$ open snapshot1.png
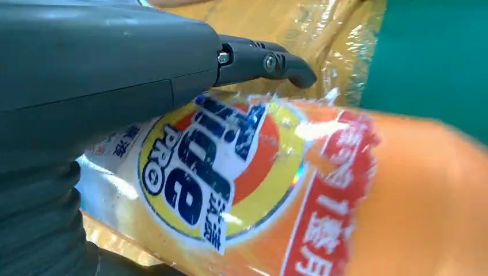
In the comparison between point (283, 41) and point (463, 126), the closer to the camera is point (463, 126).
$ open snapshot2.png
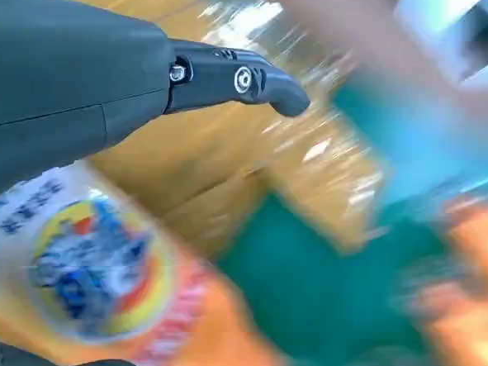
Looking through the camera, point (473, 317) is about 11.4 in away.
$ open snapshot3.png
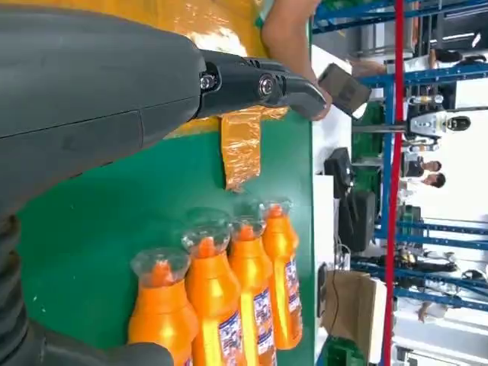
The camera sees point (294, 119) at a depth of 30.2 in.
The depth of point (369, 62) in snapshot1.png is 6.3 in.
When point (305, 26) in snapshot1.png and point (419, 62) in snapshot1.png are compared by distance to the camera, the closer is point (419, 62) in snapshot1.png.
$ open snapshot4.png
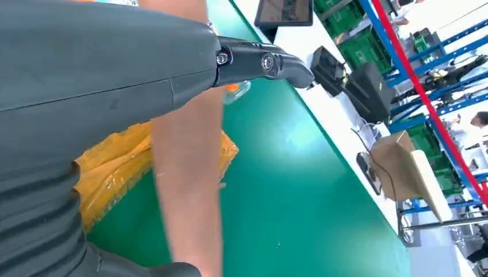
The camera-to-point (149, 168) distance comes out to 13.4 in.
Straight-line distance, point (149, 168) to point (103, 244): 4.1 in.
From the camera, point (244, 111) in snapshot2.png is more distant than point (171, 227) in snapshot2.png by 3.1 in.
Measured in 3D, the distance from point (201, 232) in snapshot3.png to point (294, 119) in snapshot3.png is 16.7 in.
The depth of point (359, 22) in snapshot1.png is 7.0 in.
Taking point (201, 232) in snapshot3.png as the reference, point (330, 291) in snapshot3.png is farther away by 23.8 in.
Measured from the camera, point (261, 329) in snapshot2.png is 9.7 in away.
